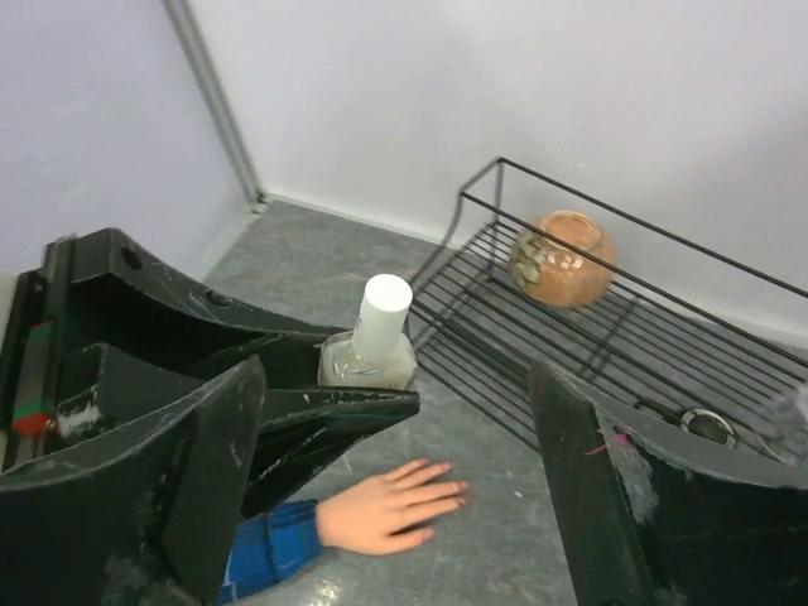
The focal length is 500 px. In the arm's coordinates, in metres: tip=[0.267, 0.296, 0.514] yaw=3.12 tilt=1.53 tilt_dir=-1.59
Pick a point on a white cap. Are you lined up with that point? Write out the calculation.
White cap: at (388, 293)
Going straight down, the gripper lands at: (443, 603)
Error right in the picture ≈ -0.002 m
Error up in the picture ≈ 0.027 m
Picture right, in the arm's axes = (cos(yaw), sin(yaw)) = (cos(3.12), sin(3.12)) = (-1.000, 0.022)
Picture up, in the arm's axes = (-sin(yaw), cos(yaw)) = (-0.022, -1.000)
Move = error right × picture right + error up × picture up = -0.002 × (-1.000, 0.022) + 0.027 × (-0.022, -1.000) = (0.001, -0.027) m
New position = tip + move = (0.267, 0.296) + (0.001, -0.027) = (0.268, 0.269) m
Length of the move = √(0.001² + (-0.027)²) = 0.027 m
Lined up (within 0.02 m)? 0.027 ≥ 0.02, so no
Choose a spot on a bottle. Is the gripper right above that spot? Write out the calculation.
Bottle: at (369, 356)
Going straight down, the gripper lands at: (443, 603)
Error right in the picture ≈ -0.011 m
Error up in the picture ≈ 0.019 m
Picture right, in the arm's axes = (cos(yaw), sin(yaw)) = (cos(3.12), sin(3.12)) = (-1.000, 0.022)
Picture up, in the arm's axes = (-sin(yaw), cos(yaw)) = (-0.022, -1.000)
Move = error right × picture right + error up × picture up = -0.011 × (-1.000, 0.022) + 0.019 × (-0.022, -1.000) = (0.011, -0.019) m
New position = tip + move = (0.267, 0.296) + (0.011, -0.019) = (0.278, 0.277) m
Length of the move = √(0.011² + (-0.019)²) = 0.022 m
Lined up (within 0.02 m)? 0.022 ≥ 0.02, so no
